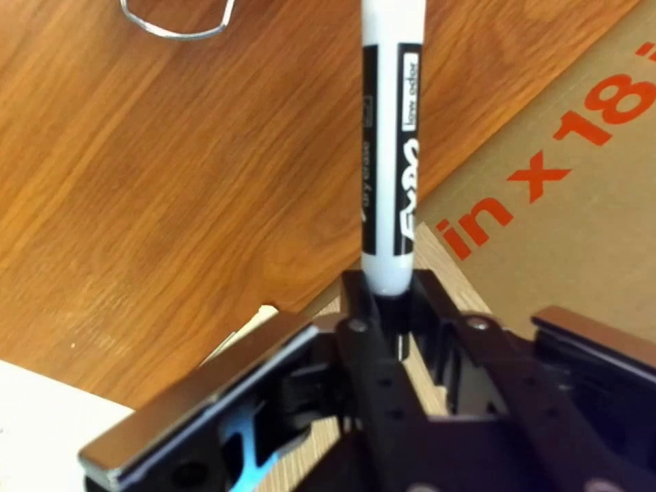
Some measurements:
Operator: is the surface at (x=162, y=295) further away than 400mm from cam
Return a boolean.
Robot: False
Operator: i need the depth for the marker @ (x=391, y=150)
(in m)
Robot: ~0.144m.
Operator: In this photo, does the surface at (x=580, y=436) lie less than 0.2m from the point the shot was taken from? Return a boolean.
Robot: True
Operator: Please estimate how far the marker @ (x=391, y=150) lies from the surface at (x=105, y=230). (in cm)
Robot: ~16.9cm.
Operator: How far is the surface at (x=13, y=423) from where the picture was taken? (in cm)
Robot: ~122.6cm.
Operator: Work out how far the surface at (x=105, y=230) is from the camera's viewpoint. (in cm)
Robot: ~24.9cm.
